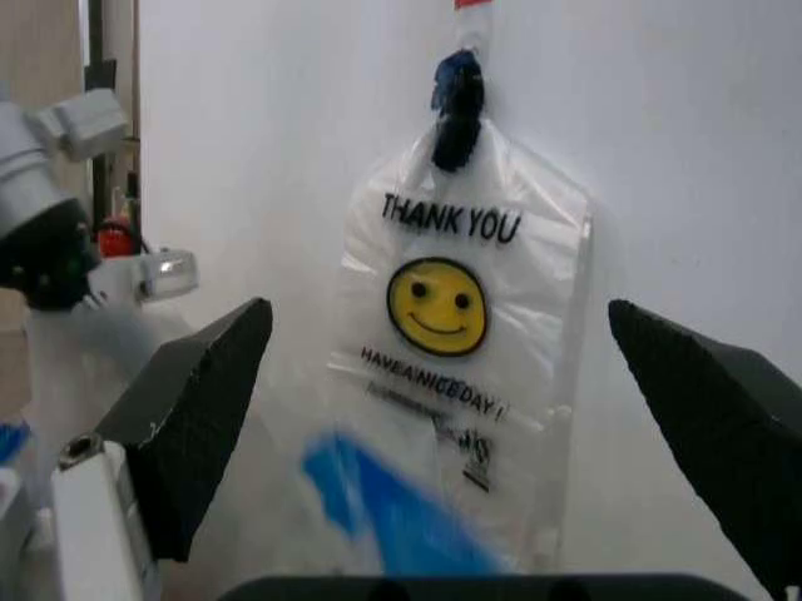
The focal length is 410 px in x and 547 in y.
Query: how long the yellow smiley in real life
Result: ~12.4 centimeters
